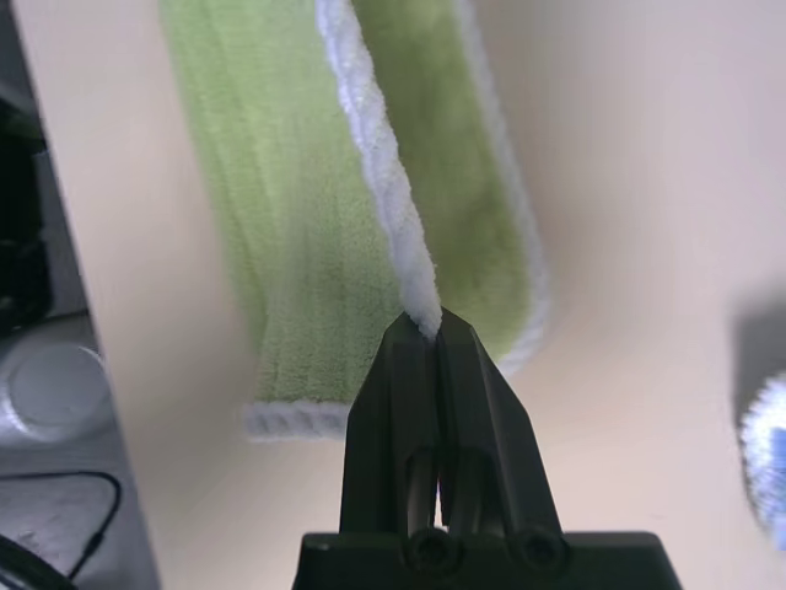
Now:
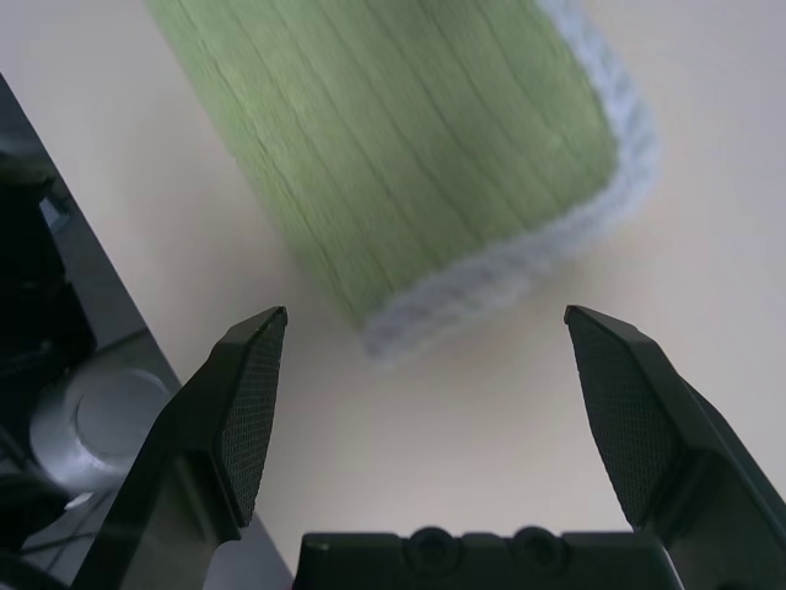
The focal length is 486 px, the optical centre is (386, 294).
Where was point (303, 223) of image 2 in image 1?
[256, 294]
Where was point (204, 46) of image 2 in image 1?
[215, 118]
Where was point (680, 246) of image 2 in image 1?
[551, 410]
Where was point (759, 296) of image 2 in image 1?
[597, 467]
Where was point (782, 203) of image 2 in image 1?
[634, 401]
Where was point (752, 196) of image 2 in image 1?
[614, 388]
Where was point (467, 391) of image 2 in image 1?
hidden
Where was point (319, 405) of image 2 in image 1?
[226, 447]
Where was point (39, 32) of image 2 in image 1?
[73, 52]
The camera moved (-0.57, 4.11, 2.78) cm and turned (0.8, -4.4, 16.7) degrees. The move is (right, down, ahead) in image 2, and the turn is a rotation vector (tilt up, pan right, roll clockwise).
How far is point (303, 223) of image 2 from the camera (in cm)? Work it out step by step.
Same point in image 1: (256, 294)
Lens distortion: small
With the camera's turn undone = (256, 294) rotated by (-0.8, 4.4, -16.7) degrees = (301, 332)
Parallax in y = 332 - 223 = 109 px
Pixels from centre = 332 - 294 = 38 px
Depth = (focal length · move down - pixels from centre · move ahead) / parallax = (486 · 4.11 - 38 · 2.78) / 109 = (1997.46 - 105.64) / 109 = 1891.82 / 109 = 17.4 cm
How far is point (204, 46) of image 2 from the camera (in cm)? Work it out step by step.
Same point in image 1: (215, 118)
Lens distortion: small
With the camera's turn undone = (215, 118) rotated by (-0.8, 4.4, -16.7) degrees = (215, 180)
Parallax in y = 180 - 46 = 134 px
Pixels from centre = 180 - 294 = -114 px
Depth = (focal length · move down - pixels from centre · move ahead) / parallax = (486 · 4.11 - (-114) · 2.78) / 134 = (1997.46 - (-316.92)) / 134 = 2314.38 / 134 = 17.3 cm
